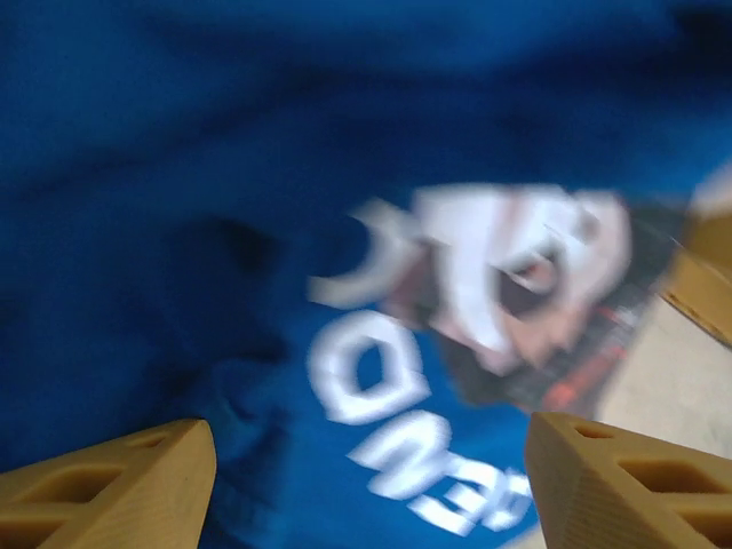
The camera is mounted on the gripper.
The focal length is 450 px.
Along the viewing direction, how far away is the surface at <273, 470>? A rough figure will do. Spell it out.
One hundred sixteen millimetres
Which one is farther, camera-wise: the surface at <582, 470> or the surface at <170, 208>?
The surface at <170, 208>
From this vantage point, how far off is the surface at <357, 285>? A rough figure will do. Spell it out.
One hundred ten millimetres
Of the surface at <388, 495> and the surface at <65, 118>, which sits deeper in the scene?
The surface at <388, 495>
More than 160 millimetres between the camera and the surface at <484, 232>? (Y/N)
N
